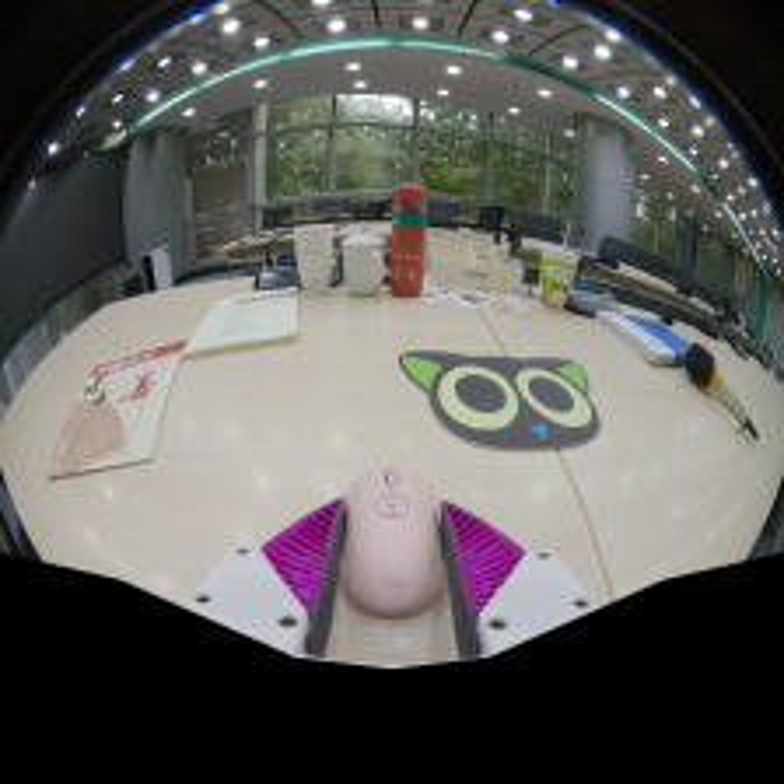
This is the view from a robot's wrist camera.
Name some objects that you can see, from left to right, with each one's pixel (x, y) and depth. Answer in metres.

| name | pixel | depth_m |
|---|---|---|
| white paper booklet | [267, 316] | 0.460 |
| white paper cup | [306, 239] | 0.494 |
| white paper cup | [313, 267] | 0.530 |
| white ceramic mug | [362, 253] | 0.514 |
| red bottle | [407, 201] | 0.468 |
| white paper booklet | [435, 295] | 0.590 |
| beige storage box | [456, 260] | 0.658 |
| cat face mouse pad | [484, 400] | 0.306 |
| green snack container | [558, 274] | 0.511 |

